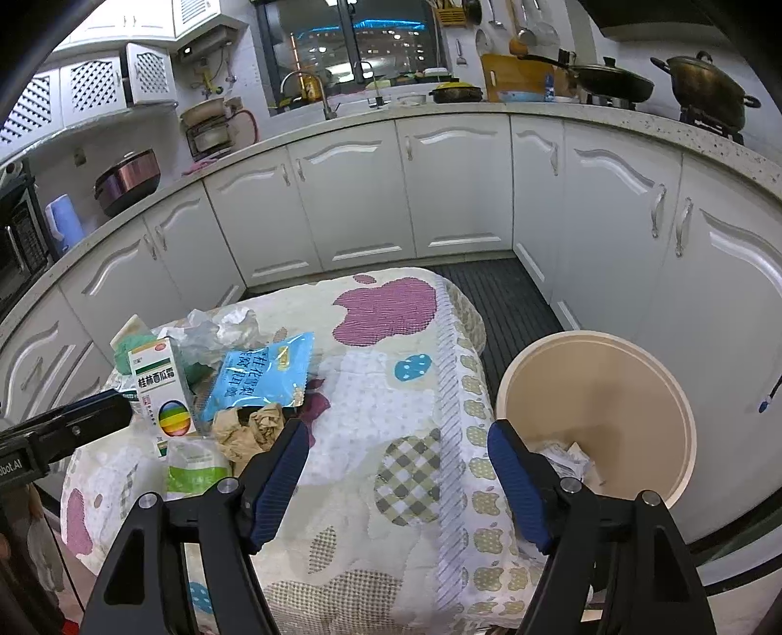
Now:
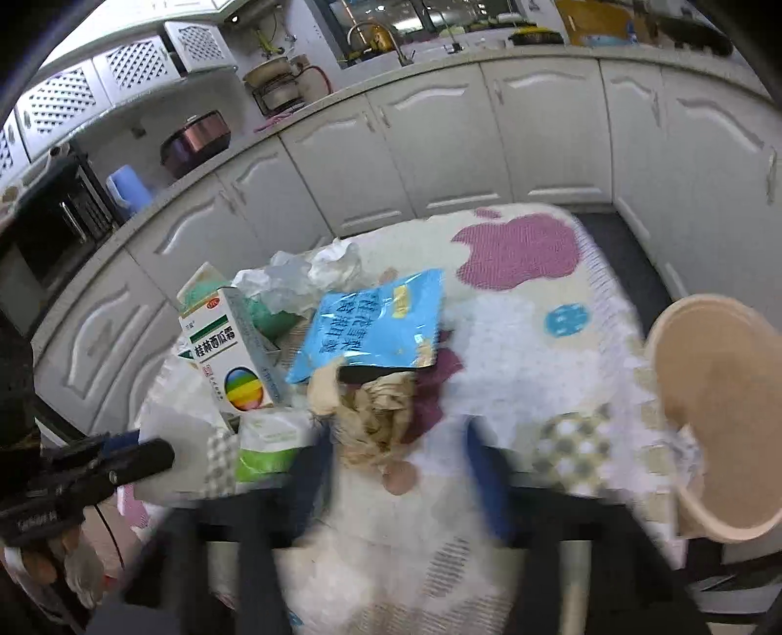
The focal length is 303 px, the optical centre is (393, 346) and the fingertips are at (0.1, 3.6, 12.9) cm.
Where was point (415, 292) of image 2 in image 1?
[293, 351]
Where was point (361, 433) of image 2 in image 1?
[252, 442]
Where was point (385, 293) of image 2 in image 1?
[272, 352]
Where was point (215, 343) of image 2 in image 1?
[157, 378]
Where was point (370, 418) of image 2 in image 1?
[258, 433]
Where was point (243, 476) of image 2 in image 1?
[172, 488]
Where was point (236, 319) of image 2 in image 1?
[175, 363]
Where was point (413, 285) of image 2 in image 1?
[293, 345]
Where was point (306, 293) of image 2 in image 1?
[215, 349]
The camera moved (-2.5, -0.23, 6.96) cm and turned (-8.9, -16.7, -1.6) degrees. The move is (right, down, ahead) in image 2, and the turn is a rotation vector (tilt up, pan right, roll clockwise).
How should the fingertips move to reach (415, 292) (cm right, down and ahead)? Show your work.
In image 1: (293, 351)
Lens distortion: too large to triangulate
Depth ≈ 20.2 cm
Right of the camera = (x − centre x) × depth ÷ focal length = (415 − 393) × 20.2 ÷ 303 = 1.5 cm
Down from the camera = (y − centre y) × depth ÷ focal length = (292 − 346) × 20.2 ÷ 303 = -3.6 cm
Offset = (right, down, depth) − fingertips = (1.5, -3.6, 20.2) − (0.1, 3.6, 12.9) = (1.4, -7.2, 7.3) cm
Would closing now pinch that exact spot? no
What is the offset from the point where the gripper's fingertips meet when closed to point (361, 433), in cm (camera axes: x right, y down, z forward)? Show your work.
In image 1: (252, 442)
Lens distortion: too large to triangulate
Depth ≈ 15.0 cm
Right of the camera = (x − centre x) × depth ÷ focal length = (361 − 393) × 15.0 ÷ 303 = -1.6 cm
Down from the camera = (y − centre y) × depth ÷ focal length = (433 − 346) × 15.0 ÷ 303 = 4.3 cm
Offset = (right, down, depth) − fingertips = (-1.6, 4.3, 15.0) − (0.1, 3.6, 12.9) = (-1.7, 0.7, 2.1) cm
Would closing now pinch that exact spot? no
